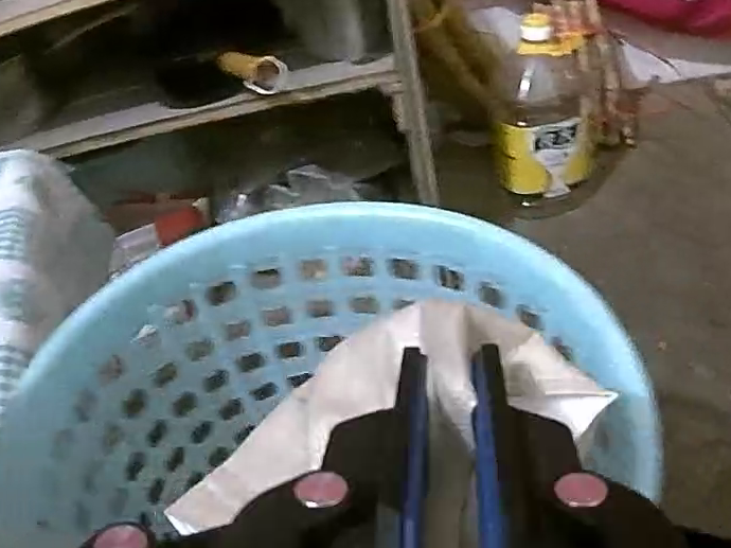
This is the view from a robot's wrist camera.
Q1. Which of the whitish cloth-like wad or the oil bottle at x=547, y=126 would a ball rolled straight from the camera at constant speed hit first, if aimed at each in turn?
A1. the whitish cloth-like wad

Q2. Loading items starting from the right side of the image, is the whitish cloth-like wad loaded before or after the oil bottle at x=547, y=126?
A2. after

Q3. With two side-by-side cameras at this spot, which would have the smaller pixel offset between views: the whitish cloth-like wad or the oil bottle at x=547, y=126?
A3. the oil bottle

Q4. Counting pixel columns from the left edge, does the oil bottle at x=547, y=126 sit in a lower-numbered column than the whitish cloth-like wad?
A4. no

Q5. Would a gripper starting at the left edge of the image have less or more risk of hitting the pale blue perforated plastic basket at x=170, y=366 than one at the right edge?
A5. more

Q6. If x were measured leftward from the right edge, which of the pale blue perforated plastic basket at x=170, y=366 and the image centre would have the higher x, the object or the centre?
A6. the object

